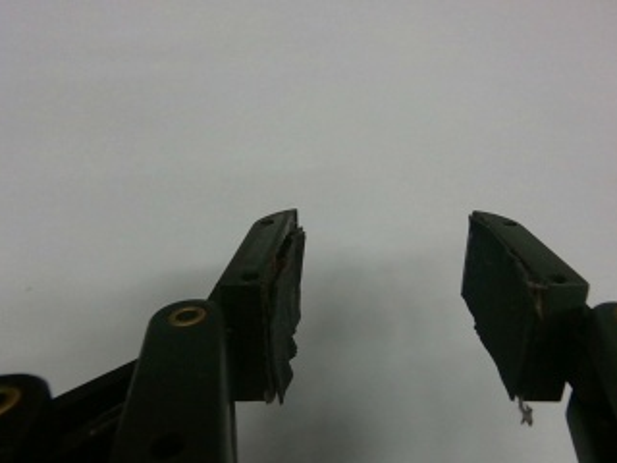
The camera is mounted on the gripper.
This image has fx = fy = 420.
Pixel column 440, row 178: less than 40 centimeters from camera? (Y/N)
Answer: Y
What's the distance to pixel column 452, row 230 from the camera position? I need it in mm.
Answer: approximately 169 millimeters
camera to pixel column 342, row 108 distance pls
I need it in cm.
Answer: approximately 20.5 centimeters
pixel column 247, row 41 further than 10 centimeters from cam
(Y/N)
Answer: Y
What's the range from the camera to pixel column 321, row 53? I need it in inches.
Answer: approximately 9.1 inches
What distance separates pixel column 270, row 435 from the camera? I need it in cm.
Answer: approximately 12.2 centimeters
